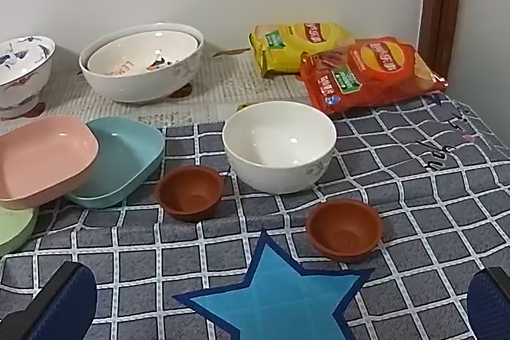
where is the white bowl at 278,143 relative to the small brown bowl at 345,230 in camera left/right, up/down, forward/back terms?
6.6 centimetres left; 8.5 centimetres up; 9.6 centimetres forward
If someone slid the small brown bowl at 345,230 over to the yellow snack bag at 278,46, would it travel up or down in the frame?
up
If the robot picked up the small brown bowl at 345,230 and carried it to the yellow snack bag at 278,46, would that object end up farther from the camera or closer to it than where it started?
farther
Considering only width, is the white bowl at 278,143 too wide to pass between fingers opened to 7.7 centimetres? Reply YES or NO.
YES
